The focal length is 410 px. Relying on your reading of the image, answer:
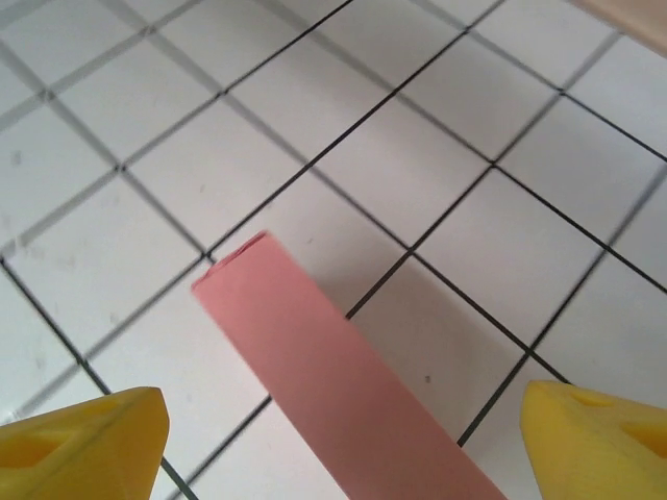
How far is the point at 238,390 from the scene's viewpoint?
0.250 meters

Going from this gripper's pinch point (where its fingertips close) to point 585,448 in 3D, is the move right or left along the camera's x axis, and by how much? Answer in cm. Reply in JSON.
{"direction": "right", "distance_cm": 4.2}

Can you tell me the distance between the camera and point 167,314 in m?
0.267

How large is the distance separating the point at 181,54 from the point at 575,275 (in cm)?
35.7

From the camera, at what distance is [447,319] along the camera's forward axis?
27.0 cm

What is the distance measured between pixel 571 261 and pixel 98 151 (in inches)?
14.06

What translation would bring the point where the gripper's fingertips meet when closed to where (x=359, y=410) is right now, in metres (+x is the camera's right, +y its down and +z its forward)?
(0.007, 0.022, 0.056)

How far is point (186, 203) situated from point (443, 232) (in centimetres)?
18.6

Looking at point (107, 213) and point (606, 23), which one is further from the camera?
point (606, 23)

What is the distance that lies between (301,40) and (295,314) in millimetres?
288

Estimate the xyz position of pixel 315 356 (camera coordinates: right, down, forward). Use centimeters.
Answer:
(-0.7, 3.9, 15.6)

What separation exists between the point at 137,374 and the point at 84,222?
0.385ft

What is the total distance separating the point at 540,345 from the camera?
0.868ft

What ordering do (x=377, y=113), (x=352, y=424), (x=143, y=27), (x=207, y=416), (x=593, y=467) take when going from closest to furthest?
(x=593, y=467) → (x=352, y=424) → (x=207, y=416) → (x=377, y=113) → (x=143, y=27)

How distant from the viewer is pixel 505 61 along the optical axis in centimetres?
35.3

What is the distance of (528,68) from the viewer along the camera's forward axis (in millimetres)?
351

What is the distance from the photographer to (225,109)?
32.8 cm

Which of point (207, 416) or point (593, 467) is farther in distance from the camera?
point (207, 416)

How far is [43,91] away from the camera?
0.332 m

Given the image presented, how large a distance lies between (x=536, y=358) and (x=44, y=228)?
1.131ft

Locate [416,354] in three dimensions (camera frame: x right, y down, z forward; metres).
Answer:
(0.053, 0.064, 0.261)

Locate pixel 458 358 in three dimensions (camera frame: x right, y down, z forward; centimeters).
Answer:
(7.9, 6.6, 26.0)

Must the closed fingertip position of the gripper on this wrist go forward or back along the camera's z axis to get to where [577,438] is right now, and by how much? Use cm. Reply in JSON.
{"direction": "back", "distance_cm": 2.0}

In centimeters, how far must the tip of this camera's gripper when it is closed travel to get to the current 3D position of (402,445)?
6.6

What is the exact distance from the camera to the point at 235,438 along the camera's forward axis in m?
0.243

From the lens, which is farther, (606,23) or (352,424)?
(606,23)

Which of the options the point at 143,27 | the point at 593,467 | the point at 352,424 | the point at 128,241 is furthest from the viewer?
the point at 143,27
